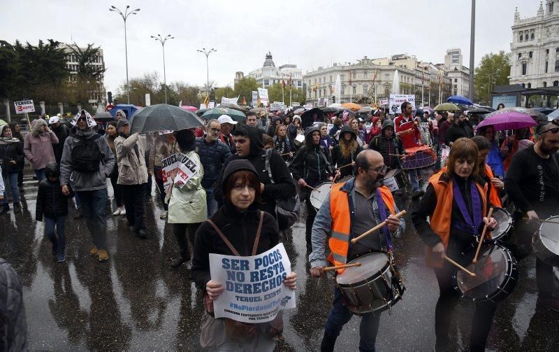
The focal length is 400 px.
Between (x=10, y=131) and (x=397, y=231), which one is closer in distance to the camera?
(x=397, y=231)

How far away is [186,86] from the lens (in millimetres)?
66625

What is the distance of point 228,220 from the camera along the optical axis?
7.89ft

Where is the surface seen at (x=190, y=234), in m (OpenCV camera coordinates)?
(-1.22, 0.80, 5.51)

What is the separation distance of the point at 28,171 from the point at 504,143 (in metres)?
14.4

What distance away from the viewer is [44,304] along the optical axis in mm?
4520

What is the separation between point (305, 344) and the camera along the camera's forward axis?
3627 mm

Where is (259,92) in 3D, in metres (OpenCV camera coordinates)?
(-1.09, -4.58, 21.95)

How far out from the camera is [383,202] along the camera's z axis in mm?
3018

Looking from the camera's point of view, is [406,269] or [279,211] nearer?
[279,211]

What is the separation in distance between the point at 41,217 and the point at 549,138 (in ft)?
20.9

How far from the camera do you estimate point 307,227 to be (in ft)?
20.0

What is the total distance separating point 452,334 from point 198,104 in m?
57.7

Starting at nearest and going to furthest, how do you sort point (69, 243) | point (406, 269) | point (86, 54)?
point (406, 269) < point (69, 243) < point (86, 54)

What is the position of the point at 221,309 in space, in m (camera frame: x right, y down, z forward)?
(-0.33, 0.76, 2.29)

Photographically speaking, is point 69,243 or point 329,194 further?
point 69,243

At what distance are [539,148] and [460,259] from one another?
1.77 metres

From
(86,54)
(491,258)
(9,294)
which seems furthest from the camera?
(86,54)

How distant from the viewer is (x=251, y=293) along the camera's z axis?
2.26m

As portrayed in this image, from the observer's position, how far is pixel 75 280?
5137 millimetres

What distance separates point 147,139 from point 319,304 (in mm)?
5051

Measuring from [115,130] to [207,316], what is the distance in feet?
20.2

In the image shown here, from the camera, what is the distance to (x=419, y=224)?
10.6 ft
